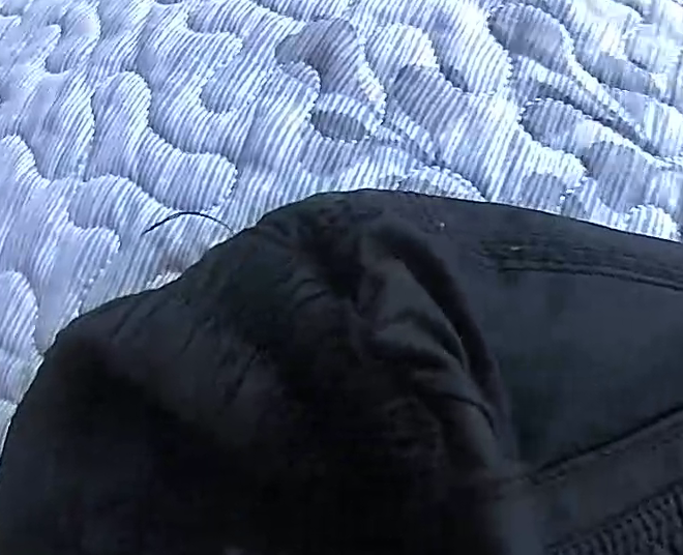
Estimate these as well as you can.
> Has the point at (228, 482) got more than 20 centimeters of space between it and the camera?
No.
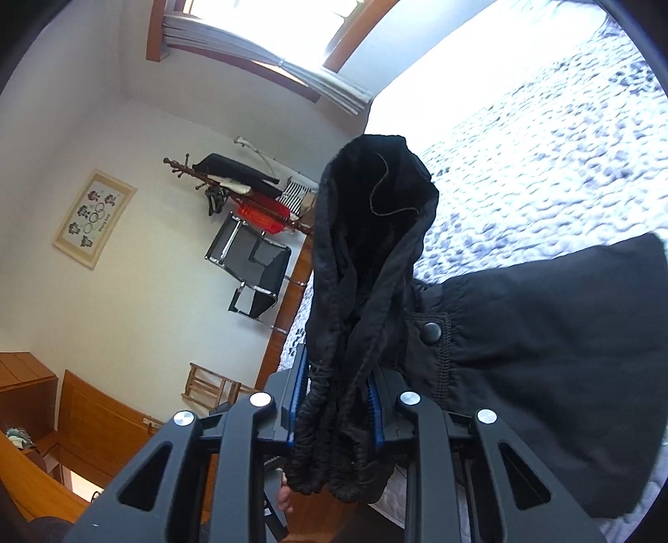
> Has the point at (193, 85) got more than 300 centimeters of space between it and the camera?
No.
